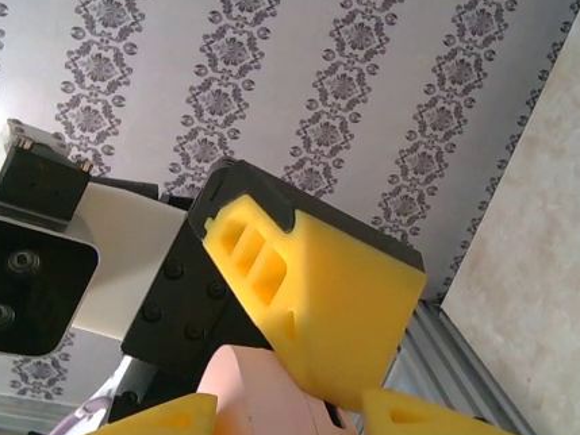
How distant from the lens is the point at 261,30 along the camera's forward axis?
1.960 feet

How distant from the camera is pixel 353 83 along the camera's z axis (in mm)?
633

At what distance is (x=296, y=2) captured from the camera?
0.592 metres

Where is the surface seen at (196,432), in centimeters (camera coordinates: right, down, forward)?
(-1.3, 3.0, 7.4)

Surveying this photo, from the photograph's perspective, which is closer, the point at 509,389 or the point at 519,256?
the point at 509,389

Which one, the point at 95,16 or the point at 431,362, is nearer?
the point at 95,16

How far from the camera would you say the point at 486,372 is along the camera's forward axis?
0.568 m

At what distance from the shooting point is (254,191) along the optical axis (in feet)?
0.435

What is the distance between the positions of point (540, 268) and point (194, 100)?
16.33 inches

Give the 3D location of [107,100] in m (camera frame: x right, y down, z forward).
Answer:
(-0.208, -0.133, 0.603)

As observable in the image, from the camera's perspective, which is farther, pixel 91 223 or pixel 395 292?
pixel 91 223

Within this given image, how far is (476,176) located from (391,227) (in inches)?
5.12

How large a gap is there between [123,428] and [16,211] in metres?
0.098

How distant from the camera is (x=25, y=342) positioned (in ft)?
0.516

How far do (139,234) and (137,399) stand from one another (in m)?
0.055

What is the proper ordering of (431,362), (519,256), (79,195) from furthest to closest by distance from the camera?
(431,362) > (519,256) > (79,195)

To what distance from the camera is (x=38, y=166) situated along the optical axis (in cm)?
15.3

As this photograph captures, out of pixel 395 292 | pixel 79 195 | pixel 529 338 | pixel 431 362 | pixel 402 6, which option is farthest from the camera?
pixel 431 362

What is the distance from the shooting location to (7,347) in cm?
15.5

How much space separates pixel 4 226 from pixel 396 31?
1.839ft

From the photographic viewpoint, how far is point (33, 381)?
731 millimetres

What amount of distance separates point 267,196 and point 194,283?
0.190ft

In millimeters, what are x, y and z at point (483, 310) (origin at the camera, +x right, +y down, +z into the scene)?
(218, 104, 599)
